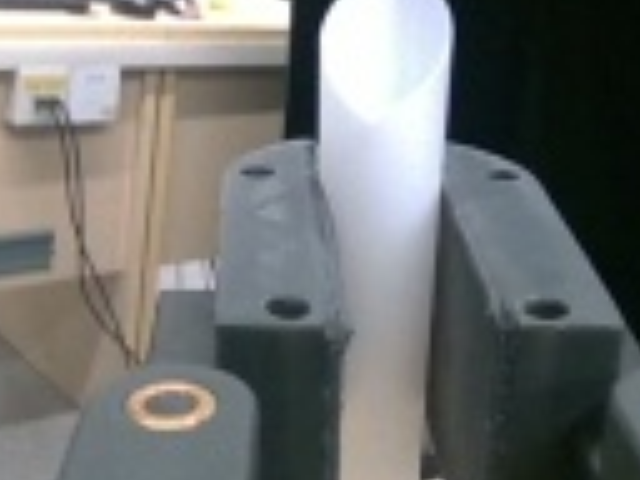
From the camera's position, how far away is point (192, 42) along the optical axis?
1705mm

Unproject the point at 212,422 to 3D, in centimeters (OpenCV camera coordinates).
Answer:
(-0.7, 1.2, 7.3)

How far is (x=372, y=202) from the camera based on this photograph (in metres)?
0.10

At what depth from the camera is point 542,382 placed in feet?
0.28

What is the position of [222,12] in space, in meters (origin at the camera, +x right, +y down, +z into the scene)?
(-0.172, -0.398, 1.870)

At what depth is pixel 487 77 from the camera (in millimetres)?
1610

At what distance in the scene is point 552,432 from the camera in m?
0.09

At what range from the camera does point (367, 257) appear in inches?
4.19

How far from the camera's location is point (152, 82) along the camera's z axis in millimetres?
1692

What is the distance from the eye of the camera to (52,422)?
6.267 feet

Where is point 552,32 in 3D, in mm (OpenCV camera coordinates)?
(326, -295, 1541)

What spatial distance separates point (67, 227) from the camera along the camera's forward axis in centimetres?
168.4
